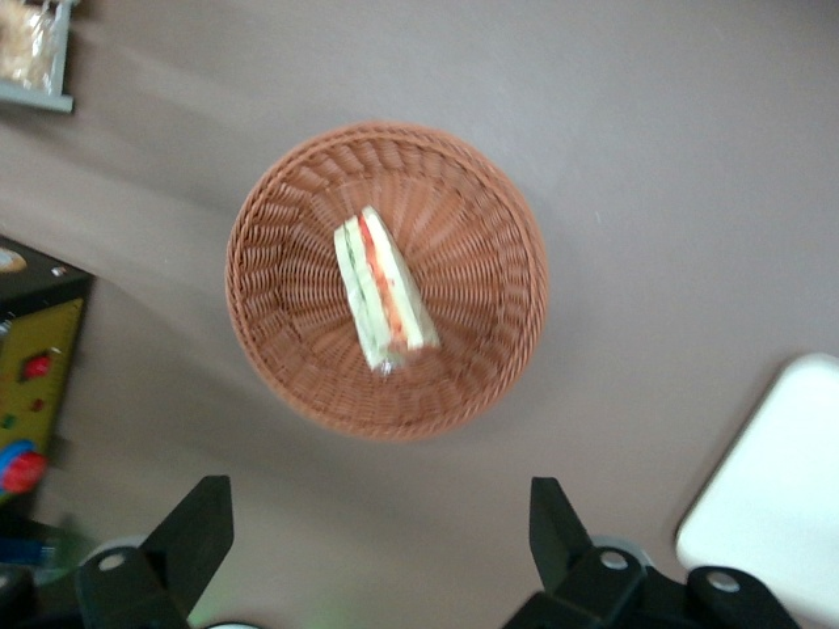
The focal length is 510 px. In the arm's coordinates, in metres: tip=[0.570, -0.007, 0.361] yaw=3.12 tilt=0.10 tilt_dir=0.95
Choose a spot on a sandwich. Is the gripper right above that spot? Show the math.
Sandwich: pixel (395, 326)
Spot straight below the gripper: (427, 290)
Gap right in the image ~ -0.022 m
Gap up in the image ~ -0.011 m
Image right, in the arm's axes = (cos(yaw), sin(yaw)) = (cos(3.12), sin(3.12)) = (-1.000, 0.022)
Image up, in the arm's axes = (-sin(yaw), cos(yaw)) = (-0.022, -1.000)
Move = gap right * image right + gap up * image up = -0.022 * (-1.000, 0.022) + (-0.011) * (-0.022, -1.000) = (0.022, 0.011) m
New position = tip + move = (0.570, -0.007) + (0.022, 0.011) = (0.592, 0.004) m
Length of the move = sqrt(0.022**2 + 0.011**2) = 0.025 m
Lined up (within 0.02 m)? 0.025 >= 0.02, so no
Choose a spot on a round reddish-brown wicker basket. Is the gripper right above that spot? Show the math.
Round reddish-brown wicker basket: pixel (464, 229)
Spot straight below the gripper: (427, 290)
Gap right in the image ~ 0.035 m
Gap up in the image ~ 0.058 m
Image right, in the arm's axes = (cos(yaw), sin(yaw)) = (cos(3.12), sin(3.12)) = (-1.000, 0.022)
Image up, in the arm's axes = (-sin(yaw), cos(yaw)) = (-0.022, -1.000)
Move = gap right * image right + gap up * image up = 0.035 * (-1.000, 0.022) + 0.058 * (-0.022, -1.000) = (-0.036, -0.057) m
New position = tip + move = (0.570, -0.007) + (-0.036, -0.057) = (0.534, -0.064) m
Length of the move = sqrt((-0.036)**2 + (-0.057)**2) = 0.067 m
Lined up (within 0.02 m)? 0.067 >= 0.02, so no
